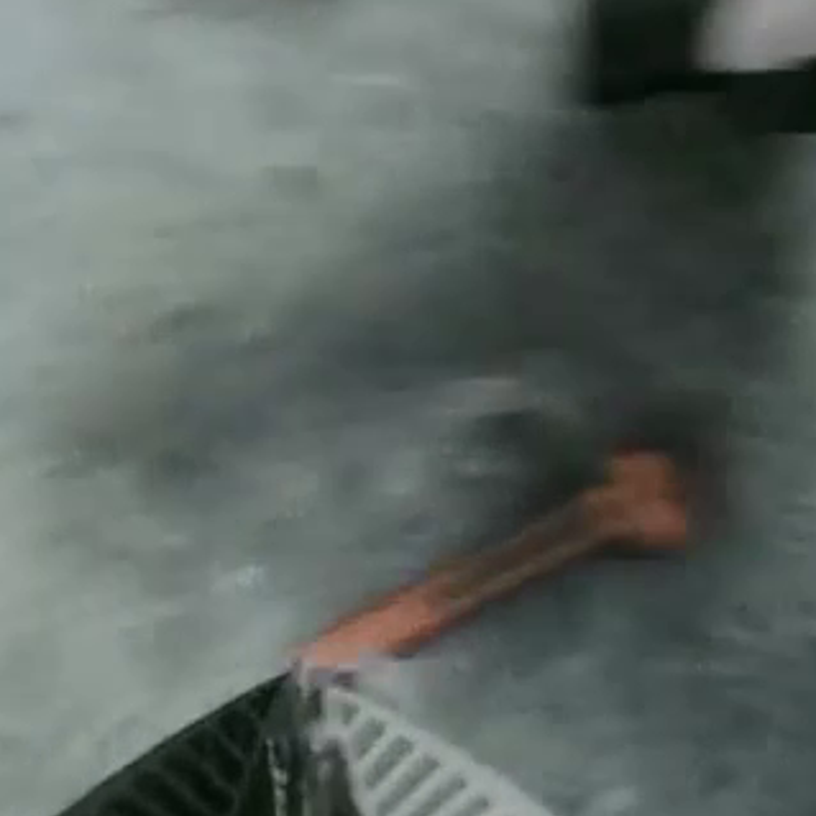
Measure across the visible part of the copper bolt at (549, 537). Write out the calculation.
Actual size ≈ 6.6 cm
Edges: (335, 622), (682, 486)
Size in pixels = √((682 - 335)² + (622 - 486)²) = 373 px
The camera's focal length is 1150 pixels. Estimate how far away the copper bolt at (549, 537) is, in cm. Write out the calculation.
Depth = focal length × actual size / size in pixels = 1150 × 6.6 / 373 = 20.3 cm
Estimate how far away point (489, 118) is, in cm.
21.0
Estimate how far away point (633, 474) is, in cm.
18.8
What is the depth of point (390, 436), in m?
0.211
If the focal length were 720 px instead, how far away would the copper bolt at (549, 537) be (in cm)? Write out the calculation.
Depth = focal length × actual size / size in pixels = 720 × 6.6 / 373 = 12.7 cm
